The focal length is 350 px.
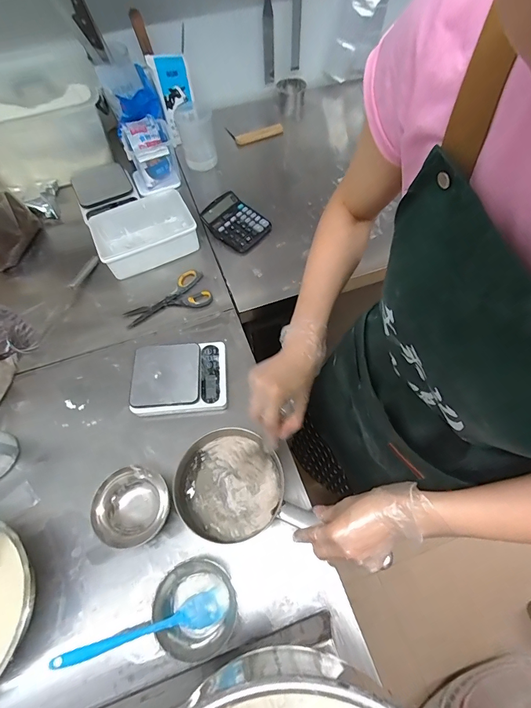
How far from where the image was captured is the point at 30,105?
948 mm

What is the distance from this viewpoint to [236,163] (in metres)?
1.033

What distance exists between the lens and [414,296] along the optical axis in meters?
0.317

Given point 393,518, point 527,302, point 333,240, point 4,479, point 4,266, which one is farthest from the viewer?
point 4,266

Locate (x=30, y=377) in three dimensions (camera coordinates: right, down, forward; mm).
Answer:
(-461, 46, 696)

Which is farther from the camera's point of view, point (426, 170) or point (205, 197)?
point (205, 197)

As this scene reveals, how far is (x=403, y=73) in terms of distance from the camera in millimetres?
258

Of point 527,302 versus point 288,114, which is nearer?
point 527,302

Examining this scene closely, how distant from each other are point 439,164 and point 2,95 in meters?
1.153

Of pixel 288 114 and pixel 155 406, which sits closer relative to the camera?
pixel 155 406

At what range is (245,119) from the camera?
3.619 ft

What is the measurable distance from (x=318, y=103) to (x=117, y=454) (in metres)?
1.182

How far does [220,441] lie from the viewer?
0.578 metres

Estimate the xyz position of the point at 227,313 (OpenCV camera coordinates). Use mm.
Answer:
(-80, -86, 751)

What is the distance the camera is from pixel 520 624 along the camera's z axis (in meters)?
1.088

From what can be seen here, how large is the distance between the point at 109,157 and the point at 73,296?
0.466m

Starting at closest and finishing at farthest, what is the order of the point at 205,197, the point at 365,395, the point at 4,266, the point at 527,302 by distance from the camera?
the point at 527,302 → the point at 365,395 → the point at 4,266 → the point at 205,197

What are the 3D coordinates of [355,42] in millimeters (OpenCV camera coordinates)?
(274, -955, 1086)

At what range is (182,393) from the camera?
625 mm

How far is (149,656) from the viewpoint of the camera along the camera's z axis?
1.587ft

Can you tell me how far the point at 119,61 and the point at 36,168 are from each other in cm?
33.8

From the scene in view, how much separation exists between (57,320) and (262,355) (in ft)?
1.590

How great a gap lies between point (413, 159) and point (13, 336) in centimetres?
72.2
